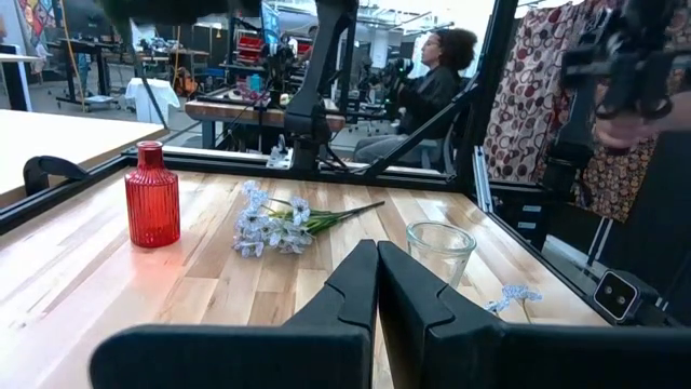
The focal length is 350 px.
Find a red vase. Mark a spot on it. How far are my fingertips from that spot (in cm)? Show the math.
Where the fingertips would meet: at (380, 259), depth ~ 11.0 cm
Red vase: at (152, 179), depth ~ 42.4 cm
Forward = object depth - fingertip depth = 42.4 - 11.0 = 31.4 cm
Right of the fingertips ~ -24.8 cm
Down from the fingertips ~ -4.1 cm
Distance = sqrt(forward**2 + right**2 + down**2) = sqrt(31.4**2 + (-24.8)**2 + (-4.1)**2) = 40.2 cm
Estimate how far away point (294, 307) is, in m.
0.371
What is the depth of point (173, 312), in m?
0.341
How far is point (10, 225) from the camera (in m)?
0.442
